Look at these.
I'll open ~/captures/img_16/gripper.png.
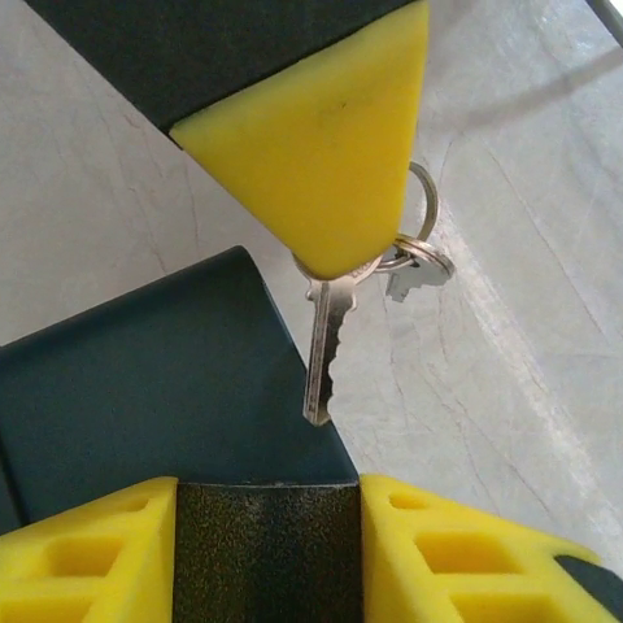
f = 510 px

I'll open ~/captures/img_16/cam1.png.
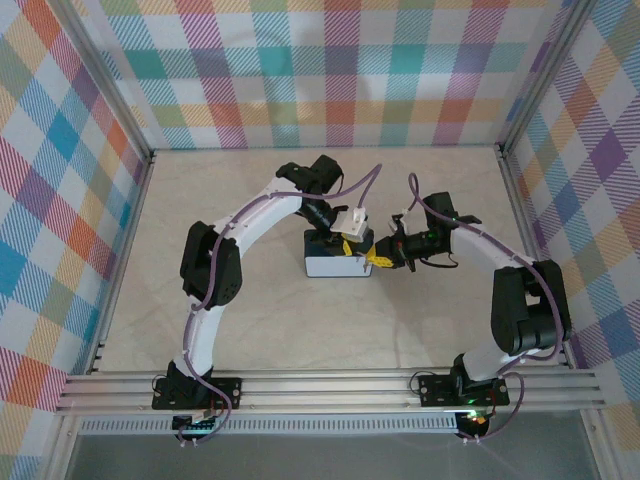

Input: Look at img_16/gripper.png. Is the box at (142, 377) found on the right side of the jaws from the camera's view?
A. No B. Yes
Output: A.
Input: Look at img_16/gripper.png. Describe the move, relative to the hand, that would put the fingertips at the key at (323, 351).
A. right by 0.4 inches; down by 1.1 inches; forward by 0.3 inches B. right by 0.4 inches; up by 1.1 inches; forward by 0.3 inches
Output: B.
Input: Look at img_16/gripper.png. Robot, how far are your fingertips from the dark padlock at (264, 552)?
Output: 0.4 inches
